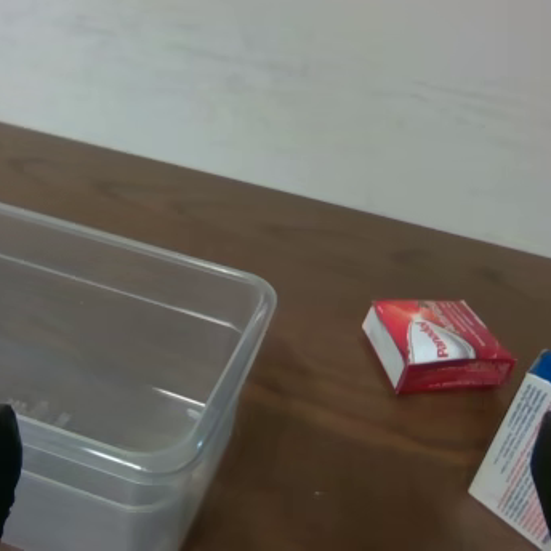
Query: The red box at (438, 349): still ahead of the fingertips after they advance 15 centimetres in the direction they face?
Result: Yes
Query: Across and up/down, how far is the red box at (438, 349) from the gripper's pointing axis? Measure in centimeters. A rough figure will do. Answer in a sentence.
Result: You'd move 11 centimetres right and 13 centimetres down.
